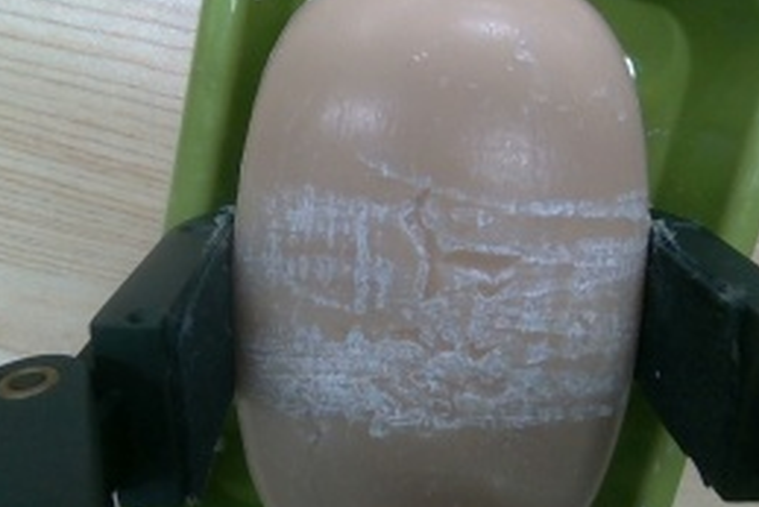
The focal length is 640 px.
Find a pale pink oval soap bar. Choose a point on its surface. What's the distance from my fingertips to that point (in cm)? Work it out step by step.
Where the fingertips would meet: pixel (444, 283), depth ≈ 11.2 cm
Pale pink oval soap bar: pixel (443, 215), depth ≈ 7.4 cm
Forward = object depth − fingertip depth = 7.4 − 11.2 = -3.8 cm
Right of the fingertips ≈ -0.3 cm
Down from the fingertips ≈ -1.1 cm
Straight-line distance = √(forward² + right² + down²) = √((-3.8)² + (-0.3)² + (-1.1)²) = 4.0 cm
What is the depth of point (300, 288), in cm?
7.9
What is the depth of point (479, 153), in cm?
7.4
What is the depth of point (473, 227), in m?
0.074
